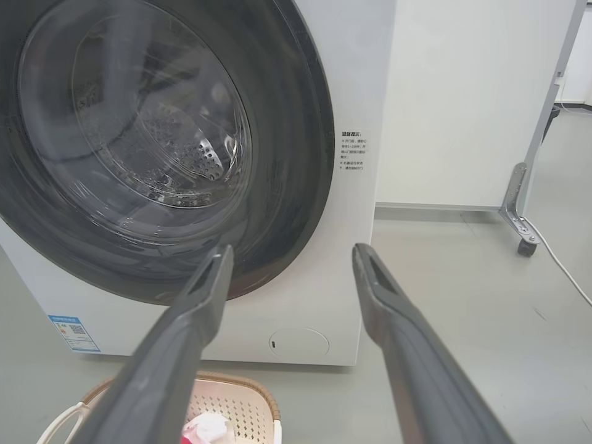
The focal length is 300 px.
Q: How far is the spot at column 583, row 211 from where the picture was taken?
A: 115.9 cm.
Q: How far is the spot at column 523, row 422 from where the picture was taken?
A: 49.3 cm.
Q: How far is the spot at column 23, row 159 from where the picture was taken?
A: 42.3 cm.
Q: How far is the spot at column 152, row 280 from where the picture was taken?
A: 46.9 cm.
